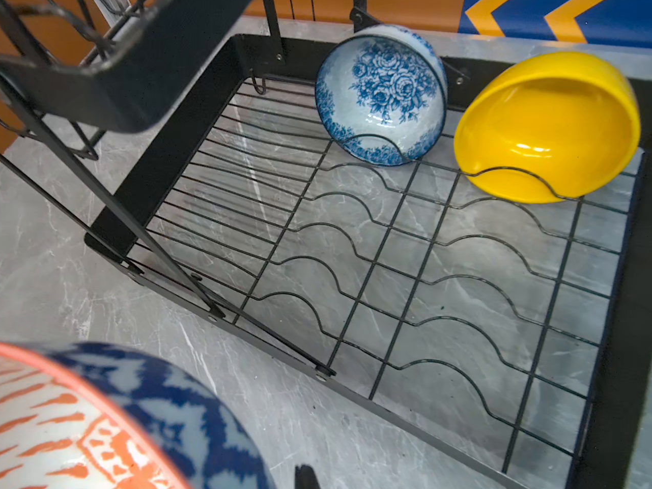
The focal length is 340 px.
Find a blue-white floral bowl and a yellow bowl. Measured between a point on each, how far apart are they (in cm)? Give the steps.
Blue-white floral bowl: pixel (381, 82), depth ≈ 32.8 cm
Yellow bowl: pixel (554, 120), depth ≈ 26.6 cm
Gap in the image plane ≈ 13.3 cm
Depth gap = 32.8 − 26.6 = 6.2 cm
Total distance = √(gap in the image plane² + depth gap²) = √(13.3² + 6.2²) = 14.7 cm
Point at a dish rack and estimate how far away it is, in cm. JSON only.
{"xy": [473, 311], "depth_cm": 27.6}
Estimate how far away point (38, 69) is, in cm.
8.8
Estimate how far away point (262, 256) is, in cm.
34.5
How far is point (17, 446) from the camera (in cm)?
10.8
